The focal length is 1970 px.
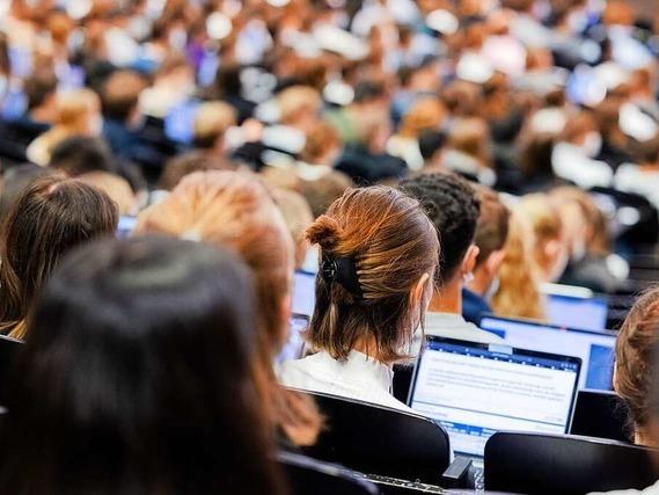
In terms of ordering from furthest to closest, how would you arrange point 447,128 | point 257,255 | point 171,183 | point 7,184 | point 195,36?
point 195,36 > point 447,128 > point 171,183 > point 7,184 > point 257,255

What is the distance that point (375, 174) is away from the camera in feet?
40.7

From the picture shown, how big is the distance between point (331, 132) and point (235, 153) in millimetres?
1844

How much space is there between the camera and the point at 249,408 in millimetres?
2051

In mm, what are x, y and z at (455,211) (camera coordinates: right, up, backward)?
(348, 99, -5425)

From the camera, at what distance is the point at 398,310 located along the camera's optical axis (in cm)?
413

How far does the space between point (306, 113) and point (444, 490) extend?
981 cm

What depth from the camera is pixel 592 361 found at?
17.5 ft

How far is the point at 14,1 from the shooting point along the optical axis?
18.0 meters

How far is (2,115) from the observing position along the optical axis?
12543mm

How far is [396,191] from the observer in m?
4.21

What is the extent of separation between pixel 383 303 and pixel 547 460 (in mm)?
798

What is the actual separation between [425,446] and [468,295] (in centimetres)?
251

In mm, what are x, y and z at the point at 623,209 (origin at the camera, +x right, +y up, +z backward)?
(1796, 233, -12022)

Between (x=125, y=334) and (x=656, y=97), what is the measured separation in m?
17.5

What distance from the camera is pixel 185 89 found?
15654 mm

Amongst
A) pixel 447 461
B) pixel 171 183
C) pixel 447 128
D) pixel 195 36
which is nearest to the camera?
pixel 447 461

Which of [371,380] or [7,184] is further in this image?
[7,184]

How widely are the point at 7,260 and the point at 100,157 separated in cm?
368

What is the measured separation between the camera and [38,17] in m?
17.7

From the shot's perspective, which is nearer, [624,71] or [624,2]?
[624,71]

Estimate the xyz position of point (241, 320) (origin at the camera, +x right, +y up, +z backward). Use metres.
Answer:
(-0.09, -0.07, -2.02)

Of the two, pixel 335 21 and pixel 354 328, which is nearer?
pixel 354 328
